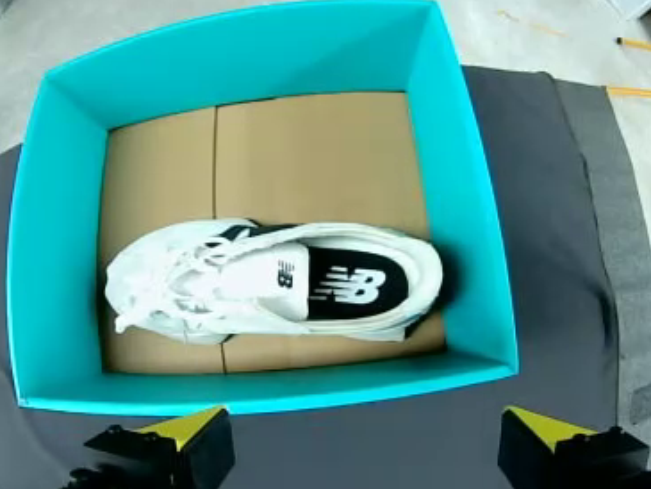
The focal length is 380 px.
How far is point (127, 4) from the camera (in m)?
1.138
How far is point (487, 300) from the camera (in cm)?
24.5
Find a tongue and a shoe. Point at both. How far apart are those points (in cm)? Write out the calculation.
Tongue: pixel (271, 275), depth ≈ 25.5 cm
Shoe: pixel (195, 282), depth ≈ 25.5 cm
Gap across the image ≈ 6.0 cm
Depth gap = 25.5 − 25.5 = 0.0 cm
Straight-line distance = √(gap across the image² + depth gap²) = √(6.0² + 0.0²) = 6.0 cm
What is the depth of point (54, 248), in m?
0.253
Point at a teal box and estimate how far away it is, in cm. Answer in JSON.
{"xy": [370, 43], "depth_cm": 29.5}
